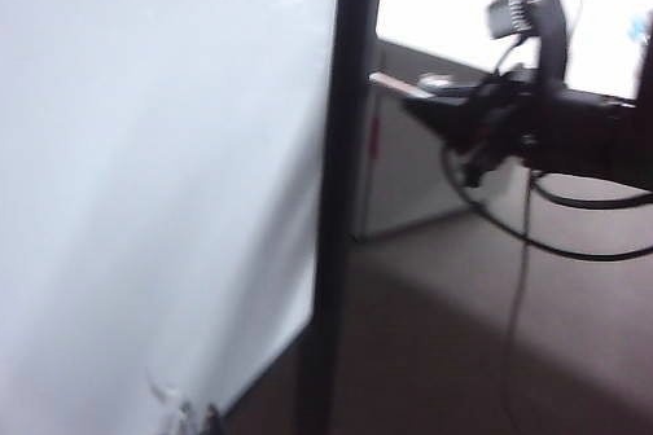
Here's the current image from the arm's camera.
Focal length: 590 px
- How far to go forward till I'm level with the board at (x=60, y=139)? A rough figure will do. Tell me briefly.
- It's 17 centimeters.
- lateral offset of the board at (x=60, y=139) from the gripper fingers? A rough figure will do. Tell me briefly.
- Looks like 8 centimeters to the left.
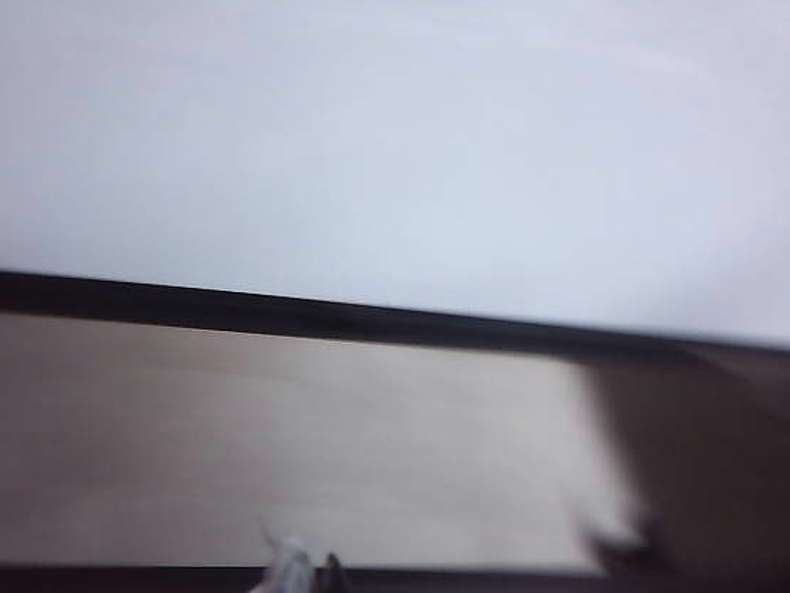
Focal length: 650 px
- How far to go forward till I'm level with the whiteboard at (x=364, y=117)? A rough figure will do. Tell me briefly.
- It's 33 centimeters.
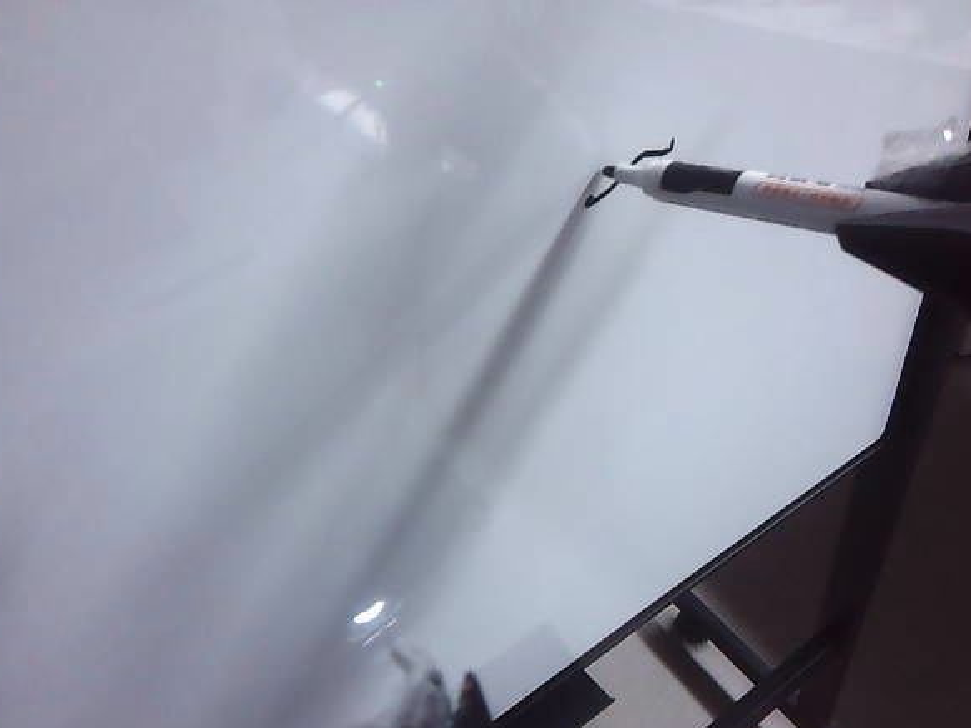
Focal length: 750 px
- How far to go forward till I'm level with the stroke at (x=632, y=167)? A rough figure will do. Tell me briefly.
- It's 22 centimeters.
